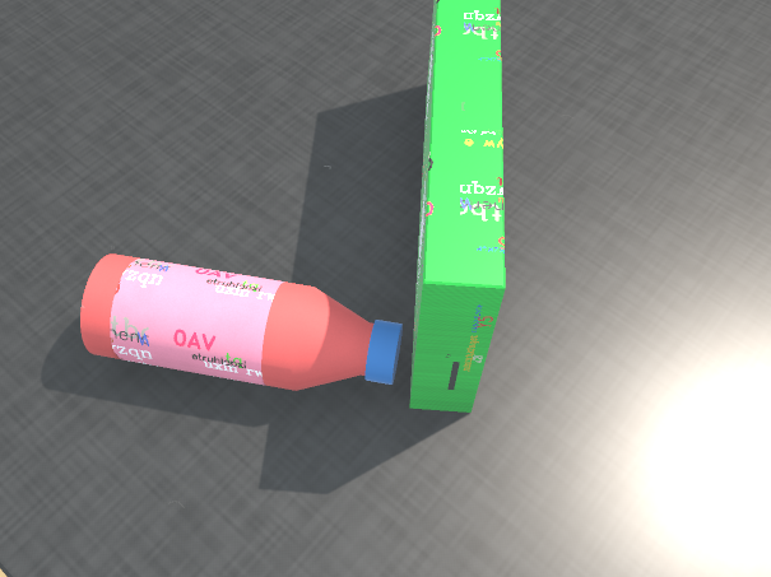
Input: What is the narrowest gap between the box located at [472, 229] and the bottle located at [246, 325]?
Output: about 0.6 centimeters
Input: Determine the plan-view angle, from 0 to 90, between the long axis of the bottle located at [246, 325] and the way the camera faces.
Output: about 81°
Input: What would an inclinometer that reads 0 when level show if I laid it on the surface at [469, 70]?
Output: about 0°
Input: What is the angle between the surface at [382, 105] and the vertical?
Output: about 90°
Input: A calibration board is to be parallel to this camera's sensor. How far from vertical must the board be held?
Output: about 57°
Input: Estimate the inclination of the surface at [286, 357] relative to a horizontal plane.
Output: about 51°
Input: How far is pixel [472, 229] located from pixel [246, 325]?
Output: about 11.7 centimeters
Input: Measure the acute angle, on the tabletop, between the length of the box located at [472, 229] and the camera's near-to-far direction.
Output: about 2°
